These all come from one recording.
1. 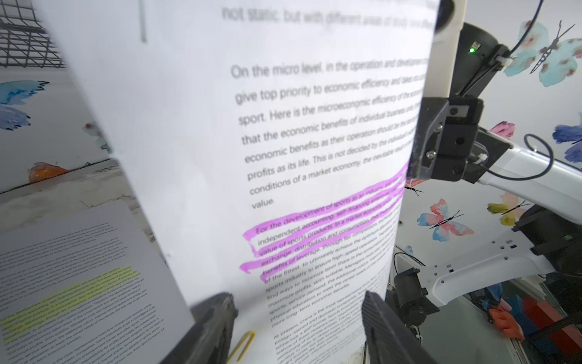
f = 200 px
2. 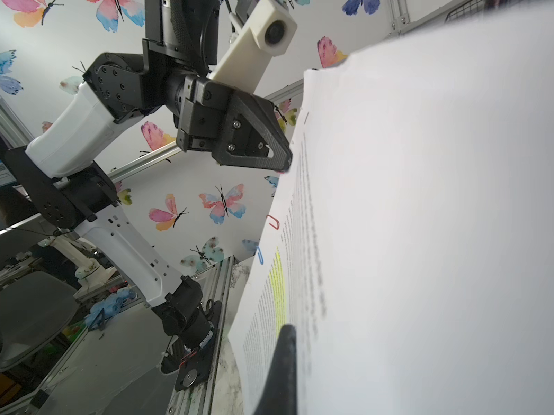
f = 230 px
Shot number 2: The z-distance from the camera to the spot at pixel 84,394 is 58.4 centimetres.
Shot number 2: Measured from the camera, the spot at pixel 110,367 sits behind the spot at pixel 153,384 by 11.1 centimetres.
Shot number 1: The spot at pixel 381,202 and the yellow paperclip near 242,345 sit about 10.5 centimetres from each other.
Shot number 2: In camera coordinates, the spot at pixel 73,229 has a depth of 39.5 centimetres.
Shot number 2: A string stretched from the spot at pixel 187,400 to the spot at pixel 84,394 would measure 33.5 centimetres.
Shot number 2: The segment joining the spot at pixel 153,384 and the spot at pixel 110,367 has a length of 19.8 centimetres.
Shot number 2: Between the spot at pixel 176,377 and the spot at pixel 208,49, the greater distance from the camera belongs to the spot at pixel 176,377.
